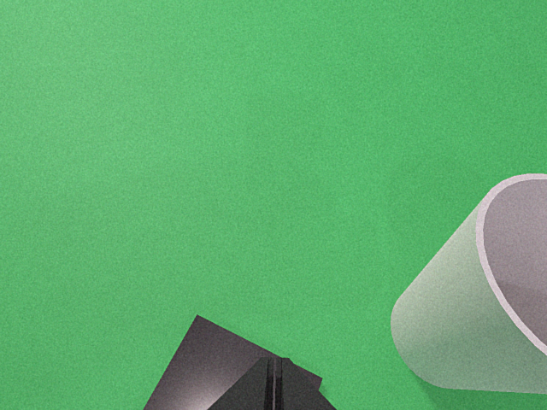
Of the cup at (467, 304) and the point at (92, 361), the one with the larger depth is the point at (92, 361).
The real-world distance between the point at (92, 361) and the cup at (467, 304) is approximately 186 millimetres.
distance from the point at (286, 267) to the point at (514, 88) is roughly 316 millimetres
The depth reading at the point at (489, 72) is 392 millimetres.
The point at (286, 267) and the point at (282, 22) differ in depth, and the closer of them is the point at (286, 267).
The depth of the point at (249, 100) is 319 millimetres.
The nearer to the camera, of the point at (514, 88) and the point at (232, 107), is the point at (232, 107).
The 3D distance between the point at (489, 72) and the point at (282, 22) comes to 220 millimetres.
